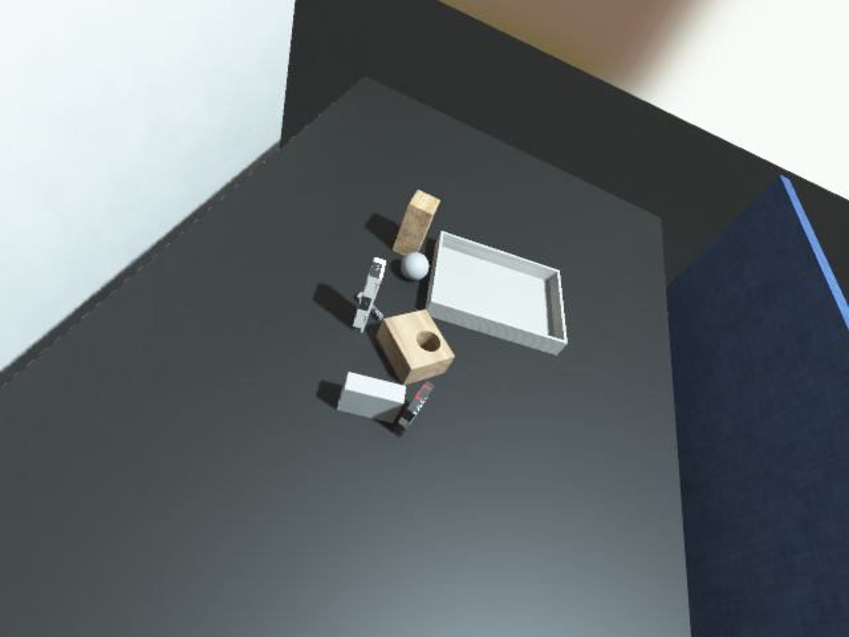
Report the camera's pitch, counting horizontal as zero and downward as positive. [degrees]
47 degrees
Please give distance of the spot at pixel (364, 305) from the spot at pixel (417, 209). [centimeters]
17.1 cm
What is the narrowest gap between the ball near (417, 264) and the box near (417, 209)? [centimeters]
1.4 cm
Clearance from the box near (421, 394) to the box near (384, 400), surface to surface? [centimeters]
0.6 cm
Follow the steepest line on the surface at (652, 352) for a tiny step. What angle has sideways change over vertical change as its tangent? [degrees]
90 degrees
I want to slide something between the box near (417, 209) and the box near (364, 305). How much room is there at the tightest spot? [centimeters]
13.5 cm
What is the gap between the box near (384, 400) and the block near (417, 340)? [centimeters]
3.1 cm
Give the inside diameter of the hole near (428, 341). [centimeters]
3.1 cm
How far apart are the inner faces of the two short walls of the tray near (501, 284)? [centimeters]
19.1 cm
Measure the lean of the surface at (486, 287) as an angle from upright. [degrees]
90 degrees
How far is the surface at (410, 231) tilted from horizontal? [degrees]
90 degrees
